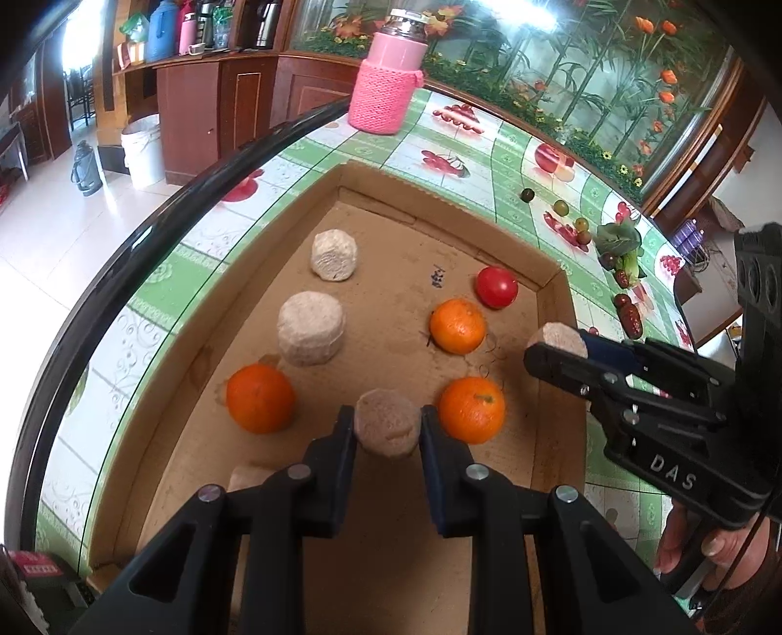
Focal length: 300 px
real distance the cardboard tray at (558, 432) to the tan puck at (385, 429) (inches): 4.9
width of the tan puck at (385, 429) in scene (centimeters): 2.3
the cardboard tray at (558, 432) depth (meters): 0.156
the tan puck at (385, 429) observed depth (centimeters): 9.9
